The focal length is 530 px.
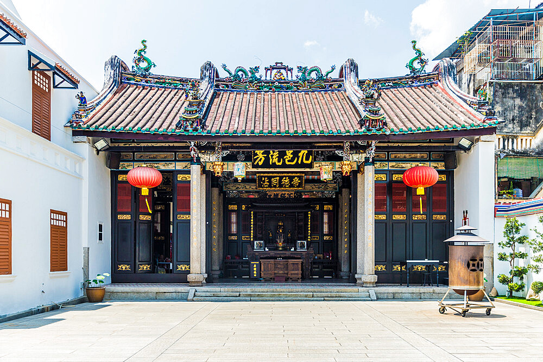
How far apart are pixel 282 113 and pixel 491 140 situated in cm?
563

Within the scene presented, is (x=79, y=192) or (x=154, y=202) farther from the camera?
(x=154, y=202)

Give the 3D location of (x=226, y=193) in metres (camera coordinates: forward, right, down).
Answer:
(17.94, -1.53, 0.43)

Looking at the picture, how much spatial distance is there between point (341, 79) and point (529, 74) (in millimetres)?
14638

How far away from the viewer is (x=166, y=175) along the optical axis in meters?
19.2

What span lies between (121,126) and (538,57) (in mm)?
21910

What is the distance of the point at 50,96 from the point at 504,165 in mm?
17523

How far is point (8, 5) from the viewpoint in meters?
11.8

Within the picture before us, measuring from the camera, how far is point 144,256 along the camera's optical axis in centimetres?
1491

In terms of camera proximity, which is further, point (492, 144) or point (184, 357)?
point (492, 144)

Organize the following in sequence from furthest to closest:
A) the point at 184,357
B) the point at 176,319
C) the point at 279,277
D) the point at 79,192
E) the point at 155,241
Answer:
1. the point at 155,241
2. the point at 279,277
3. the point at 79,192
4. the point at 176,319
5. the point at 184,357

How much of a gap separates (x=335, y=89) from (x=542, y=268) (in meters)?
8.00

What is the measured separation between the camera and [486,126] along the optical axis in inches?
507

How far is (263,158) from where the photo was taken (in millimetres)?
14305

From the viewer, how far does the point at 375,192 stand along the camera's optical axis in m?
14.7

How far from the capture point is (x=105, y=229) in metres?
14.5

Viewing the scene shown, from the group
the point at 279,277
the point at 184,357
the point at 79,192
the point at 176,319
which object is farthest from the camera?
the point at 279,277

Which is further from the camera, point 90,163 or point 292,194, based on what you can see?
point 292,194

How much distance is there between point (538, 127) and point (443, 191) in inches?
370

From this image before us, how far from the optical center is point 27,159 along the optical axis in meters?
10.4

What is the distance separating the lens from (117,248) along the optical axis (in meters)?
14.8

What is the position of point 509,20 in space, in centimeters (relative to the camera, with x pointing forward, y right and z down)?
(2644, 1198, -809)

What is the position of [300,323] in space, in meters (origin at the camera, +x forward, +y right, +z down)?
(9.46, 0.52, 2.56)
